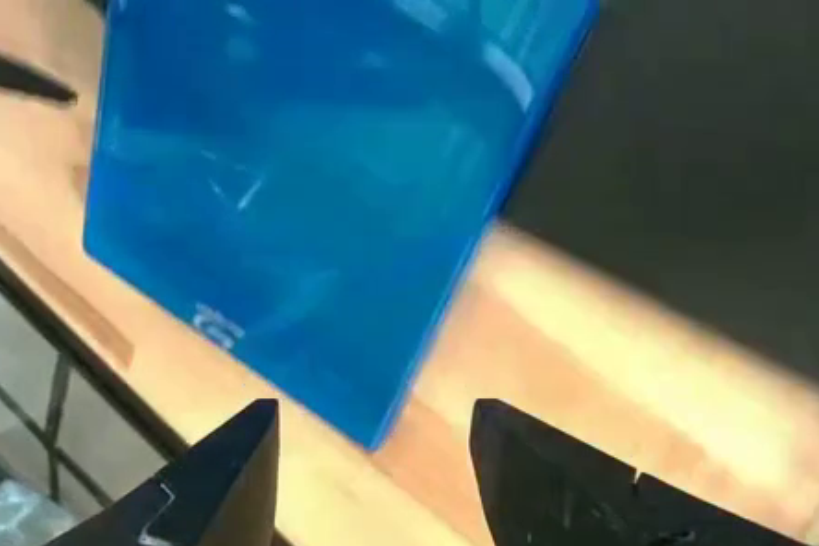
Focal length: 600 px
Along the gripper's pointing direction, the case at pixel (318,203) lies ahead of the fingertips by 0.076 m.
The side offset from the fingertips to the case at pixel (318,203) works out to 0.015 m left.
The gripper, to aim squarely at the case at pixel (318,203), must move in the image up.
